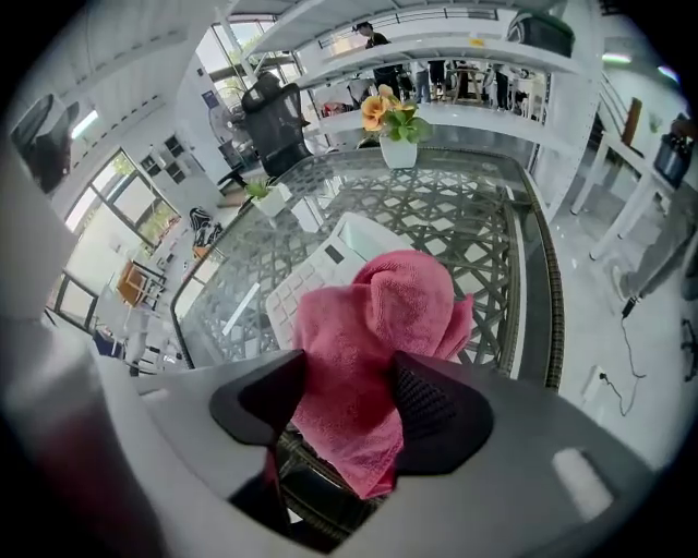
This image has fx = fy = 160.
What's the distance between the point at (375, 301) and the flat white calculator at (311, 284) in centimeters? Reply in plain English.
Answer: Roughly 9.0 cm in a straight line.
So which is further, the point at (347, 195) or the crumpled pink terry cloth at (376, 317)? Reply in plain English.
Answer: The farther one is the point at (347, 195).
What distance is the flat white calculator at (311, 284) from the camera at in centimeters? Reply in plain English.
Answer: I'd say 16.6 cm.
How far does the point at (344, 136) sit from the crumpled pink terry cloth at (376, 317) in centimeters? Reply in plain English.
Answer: About 172.6 cm, straight-line.
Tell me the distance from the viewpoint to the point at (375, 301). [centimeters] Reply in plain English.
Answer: Approximately 9.6 cm.
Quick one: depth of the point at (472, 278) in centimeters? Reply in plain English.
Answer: 15.0 cm or so.
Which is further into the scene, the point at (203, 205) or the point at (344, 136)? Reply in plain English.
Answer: The point at (203, 205), by depth.
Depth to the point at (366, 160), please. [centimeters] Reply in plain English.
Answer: Roughly 37.6 cm from the viewpoint.
